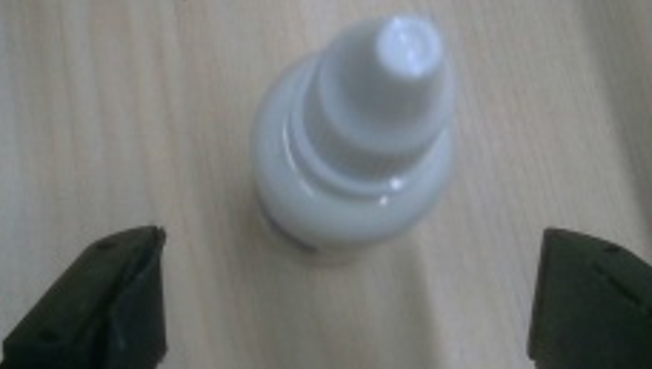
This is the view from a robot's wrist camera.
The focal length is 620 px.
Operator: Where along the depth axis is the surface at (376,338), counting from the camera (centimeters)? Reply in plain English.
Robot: The z-distance from the camera to the surface at (376,338) is 14 cm.
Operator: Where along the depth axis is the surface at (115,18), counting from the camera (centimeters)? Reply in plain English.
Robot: The z-distance from the camera to the surface at (115,18) is 14 cm.
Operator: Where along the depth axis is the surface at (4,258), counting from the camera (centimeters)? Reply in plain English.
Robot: The z-distance from the camera to the surface at (4,258) is 13 cm.
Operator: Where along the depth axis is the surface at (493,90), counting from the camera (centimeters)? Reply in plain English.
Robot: The z-distance from the camera to the surface at (493,90) is 15 cm.
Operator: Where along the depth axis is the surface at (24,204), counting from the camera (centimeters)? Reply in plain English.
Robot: The z-distance from the camera to the surface at (24,204) is 14 cm.
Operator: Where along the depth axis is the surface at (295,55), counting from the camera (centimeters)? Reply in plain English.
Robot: The z-distance from the camera to the surface at (295,55) is 15 cm.
